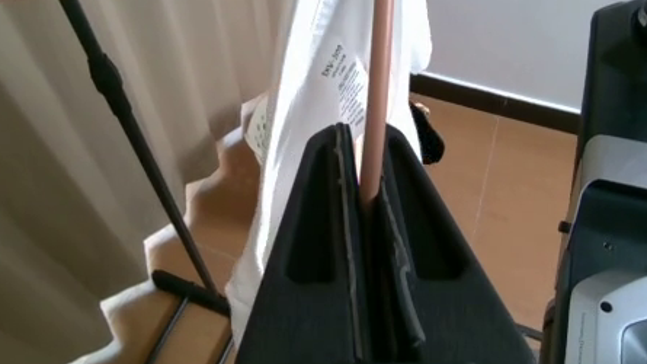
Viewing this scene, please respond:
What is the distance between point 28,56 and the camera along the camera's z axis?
0.747 meters

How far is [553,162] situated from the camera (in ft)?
5.012

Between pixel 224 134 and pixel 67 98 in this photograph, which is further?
pixel 224 134

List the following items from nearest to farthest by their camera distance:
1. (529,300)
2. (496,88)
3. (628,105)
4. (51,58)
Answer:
(628,105)
(51,58)
(529,300)
(496,88)

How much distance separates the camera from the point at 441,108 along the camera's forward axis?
1.703m

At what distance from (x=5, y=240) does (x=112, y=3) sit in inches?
18.34

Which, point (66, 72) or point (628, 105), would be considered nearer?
point (628, 105)

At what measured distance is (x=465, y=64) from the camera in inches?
61.03

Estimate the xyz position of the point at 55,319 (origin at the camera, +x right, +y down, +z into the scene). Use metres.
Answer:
(-0.566, 0.290, 1.009)

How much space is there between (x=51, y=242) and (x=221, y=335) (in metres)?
0.477

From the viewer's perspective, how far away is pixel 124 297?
128.8 cm

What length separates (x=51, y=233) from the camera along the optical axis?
954 mm

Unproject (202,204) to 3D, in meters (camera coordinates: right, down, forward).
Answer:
(-0.380, 0.069, 1.498)

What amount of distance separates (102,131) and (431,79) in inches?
43.62

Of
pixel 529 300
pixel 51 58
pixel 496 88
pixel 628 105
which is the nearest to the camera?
pixel 628 105

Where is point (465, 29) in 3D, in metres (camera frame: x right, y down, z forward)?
(0.442, -0.474, 1.453)

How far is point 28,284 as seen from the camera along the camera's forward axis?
35.24 inches

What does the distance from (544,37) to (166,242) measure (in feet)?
4.121

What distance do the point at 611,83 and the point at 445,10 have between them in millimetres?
1084

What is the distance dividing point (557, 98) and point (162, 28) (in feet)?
3.920

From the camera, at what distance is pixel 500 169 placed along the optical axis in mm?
1527

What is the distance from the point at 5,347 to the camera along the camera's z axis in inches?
36.26

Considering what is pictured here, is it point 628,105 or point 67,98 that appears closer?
point 628,105
